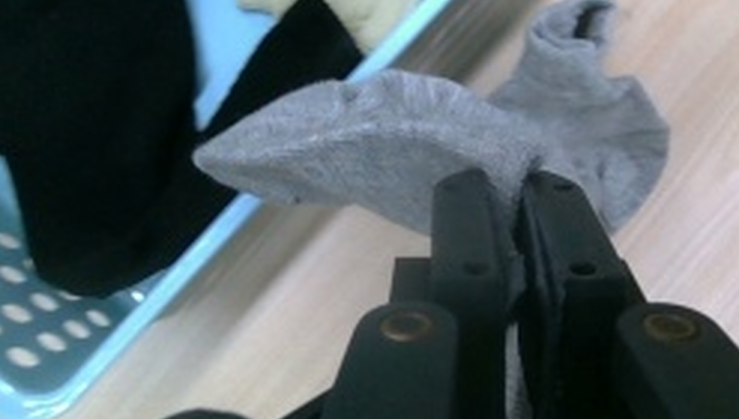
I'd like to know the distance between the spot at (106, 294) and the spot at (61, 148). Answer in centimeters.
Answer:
About 6.2 cm.
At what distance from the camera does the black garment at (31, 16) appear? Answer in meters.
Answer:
About 0.264 m.
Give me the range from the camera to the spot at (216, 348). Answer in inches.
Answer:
About 11.3 in.
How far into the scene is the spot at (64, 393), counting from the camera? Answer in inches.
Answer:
About 8.1 in.
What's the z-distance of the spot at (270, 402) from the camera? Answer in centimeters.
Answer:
About 28.7 cm.
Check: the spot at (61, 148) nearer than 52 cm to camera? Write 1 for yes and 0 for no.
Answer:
1
